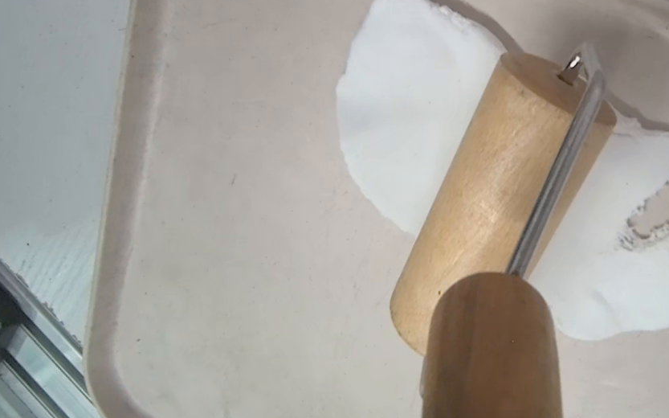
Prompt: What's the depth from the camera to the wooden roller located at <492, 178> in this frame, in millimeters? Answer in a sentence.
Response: The distance between the lens and the wooden roller located at <492, 178> is 149 mm.

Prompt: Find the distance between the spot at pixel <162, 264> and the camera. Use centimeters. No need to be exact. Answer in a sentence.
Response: Seen from the camera, the spot at pixel <162, 264> lies at a depth of 29 cm.

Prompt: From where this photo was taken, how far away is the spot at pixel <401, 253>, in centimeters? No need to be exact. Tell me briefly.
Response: The spot at pixel <401, 253> sits 23 cm from the camera.

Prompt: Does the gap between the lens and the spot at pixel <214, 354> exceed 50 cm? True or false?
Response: False.

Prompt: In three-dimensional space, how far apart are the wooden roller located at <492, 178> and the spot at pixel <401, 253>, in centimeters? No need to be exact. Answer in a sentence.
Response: Measured in 3D, the distance from the wooden roller located at <492, 178> to the spot at pixel <401, 253> is 8 cm.

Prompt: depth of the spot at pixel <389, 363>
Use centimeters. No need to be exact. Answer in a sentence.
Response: Seen from the camera, the spot at pixel <389, 363> lies at a depth of 25 cm.

